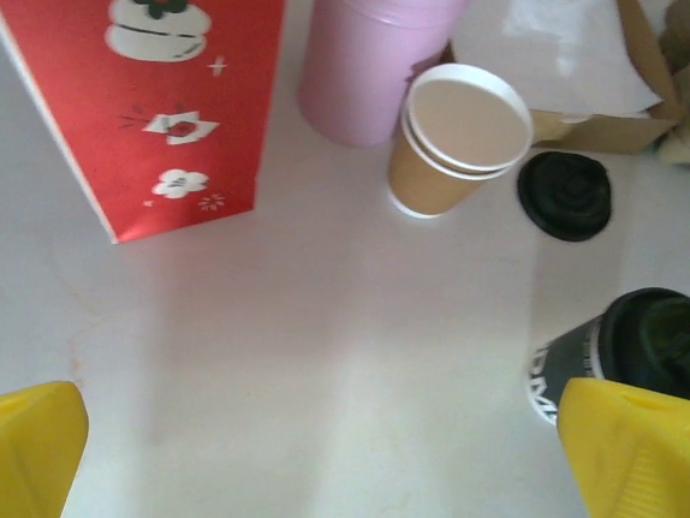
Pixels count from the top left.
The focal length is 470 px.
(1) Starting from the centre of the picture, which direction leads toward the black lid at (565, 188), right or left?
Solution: right
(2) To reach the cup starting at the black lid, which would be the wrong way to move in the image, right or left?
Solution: right
